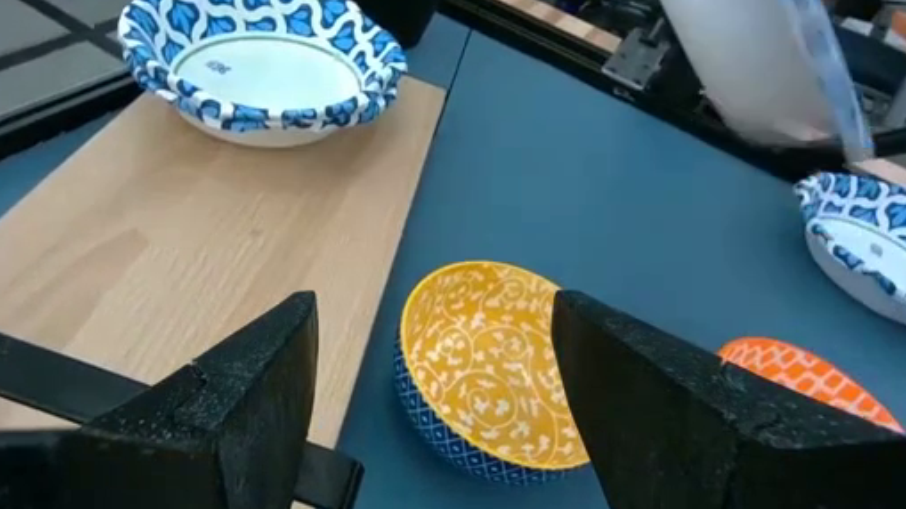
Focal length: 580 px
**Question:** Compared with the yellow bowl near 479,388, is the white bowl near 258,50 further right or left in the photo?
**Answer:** left

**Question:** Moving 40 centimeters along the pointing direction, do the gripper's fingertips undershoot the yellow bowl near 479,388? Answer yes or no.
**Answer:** no

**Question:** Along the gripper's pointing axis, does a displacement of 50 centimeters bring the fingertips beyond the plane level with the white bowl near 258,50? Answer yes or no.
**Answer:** yes

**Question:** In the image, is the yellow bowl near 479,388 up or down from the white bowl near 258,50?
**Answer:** down

